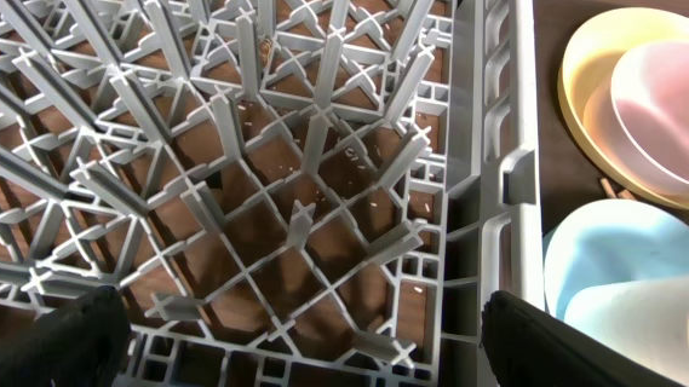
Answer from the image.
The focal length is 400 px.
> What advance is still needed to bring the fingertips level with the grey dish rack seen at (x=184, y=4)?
27.0 centimeters
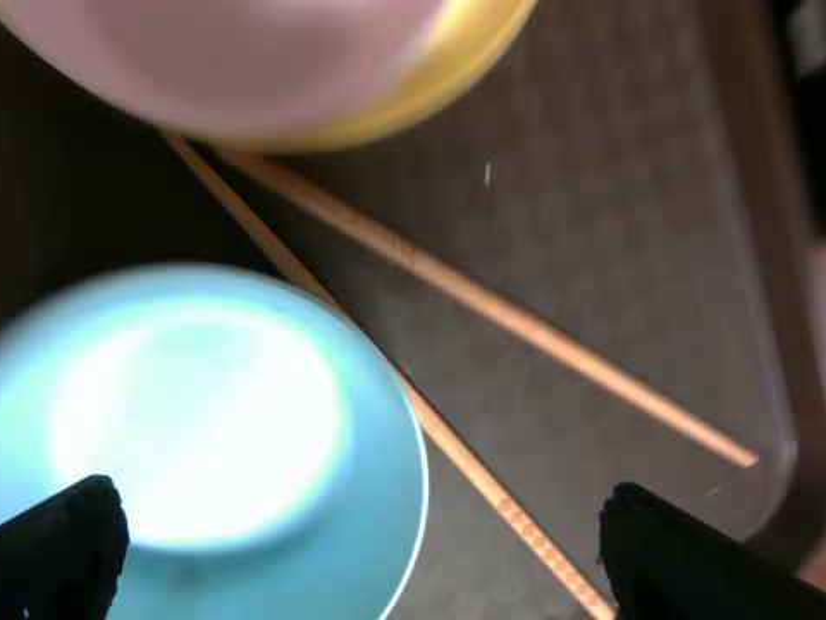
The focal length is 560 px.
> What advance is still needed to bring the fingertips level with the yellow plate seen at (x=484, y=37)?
12.8 centimeters
